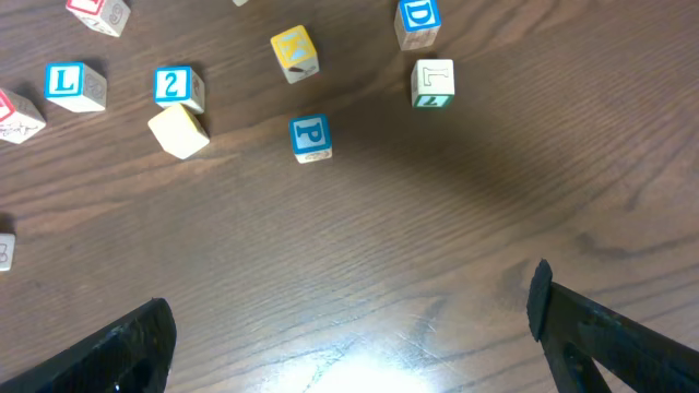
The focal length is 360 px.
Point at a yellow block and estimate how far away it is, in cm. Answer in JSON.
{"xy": [292, 44], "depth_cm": 29.2}
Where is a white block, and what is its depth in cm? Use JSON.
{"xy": [23, 123], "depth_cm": 29.6}
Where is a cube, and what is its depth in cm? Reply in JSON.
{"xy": [178, 87], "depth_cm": 28.8}
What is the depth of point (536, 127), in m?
0.32
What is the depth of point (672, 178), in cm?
31.0
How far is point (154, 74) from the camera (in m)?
0.32
